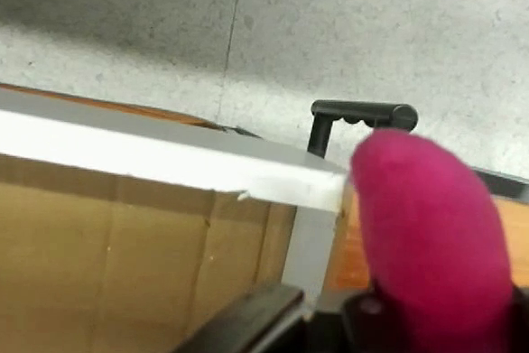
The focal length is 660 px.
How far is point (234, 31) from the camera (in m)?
0.775
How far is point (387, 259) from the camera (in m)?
0.143
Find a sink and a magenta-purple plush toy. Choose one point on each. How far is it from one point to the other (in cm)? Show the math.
Sink: pixel (2, 131), depth ≈ 19.5 cm
Magenta-purple plush toy: pixel (431, 234), depth ≈ 13.8 cm
Difference across the image ≈ 11.9 cm
Depth difference = 19.5 − 13.8 = 5.7 cm
Total distance = √(difference across the image² + depth difference²) = √(11.9² + 5.7²) = 13.2 cm
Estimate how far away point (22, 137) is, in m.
0.196
